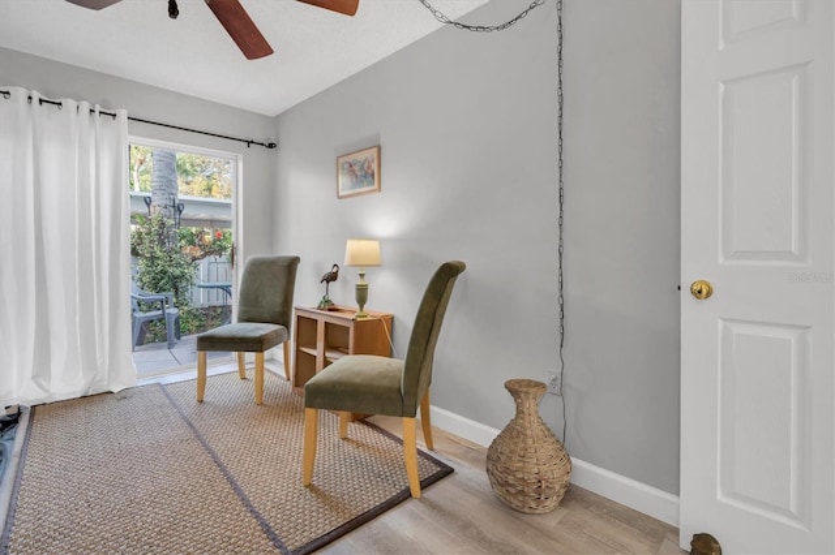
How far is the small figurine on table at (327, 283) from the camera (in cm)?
310.4
